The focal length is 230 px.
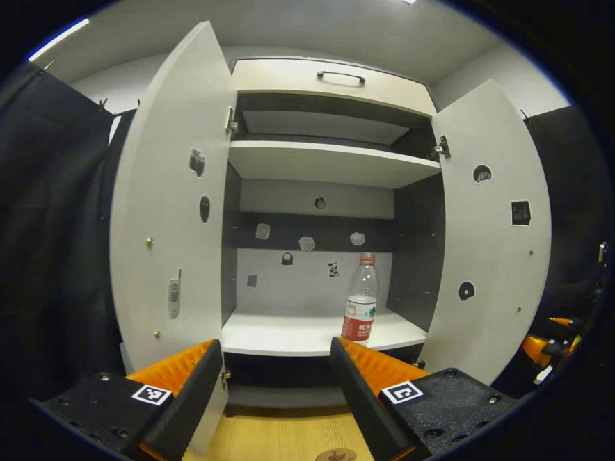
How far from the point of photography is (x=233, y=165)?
515 mm

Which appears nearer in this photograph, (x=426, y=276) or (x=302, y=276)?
(x=426, y=276)

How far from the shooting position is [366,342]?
0.403 metres

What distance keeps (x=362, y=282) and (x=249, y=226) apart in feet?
1.295

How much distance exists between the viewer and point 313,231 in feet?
2.241

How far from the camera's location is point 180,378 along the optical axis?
0.243 feet

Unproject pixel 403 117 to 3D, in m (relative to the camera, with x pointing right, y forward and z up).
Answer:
(0.270, 0.488, 0.341)

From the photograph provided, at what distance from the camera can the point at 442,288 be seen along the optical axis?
42.5 centimetres

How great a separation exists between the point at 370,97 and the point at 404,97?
0.111 m

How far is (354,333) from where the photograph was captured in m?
0.394

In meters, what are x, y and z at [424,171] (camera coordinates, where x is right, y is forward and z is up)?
(0.297, 0.487, 0.166)

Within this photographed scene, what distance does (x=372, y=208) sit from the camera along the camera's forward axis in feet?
2.352

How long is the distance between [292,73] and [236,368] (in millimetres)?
920

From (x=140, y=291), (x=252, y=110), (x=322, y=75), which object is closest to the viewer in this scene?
(x=140, y=291)

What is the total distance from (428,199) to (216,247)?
52.1 cm

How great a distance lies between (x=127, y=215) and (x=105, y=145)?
1.040 metres

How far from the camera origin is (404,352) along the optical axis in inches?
19.79

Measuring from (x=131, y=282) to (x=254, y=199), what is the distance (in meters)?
0.556

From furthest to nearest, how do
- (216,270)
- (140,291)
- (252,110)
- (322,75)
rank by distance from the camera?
1. (252,110)
2. (322,75)
3. (216,270)
4. (140,291)

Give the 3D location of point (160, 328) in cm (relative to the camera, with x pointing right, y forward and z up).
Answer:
(-13.5, 15.6, -10.6)

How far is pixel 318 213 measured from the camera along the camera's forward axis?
68.8cm

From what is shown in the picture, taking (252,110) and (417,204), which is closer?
(252,110)

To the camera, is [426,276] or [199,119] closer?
[199,119]
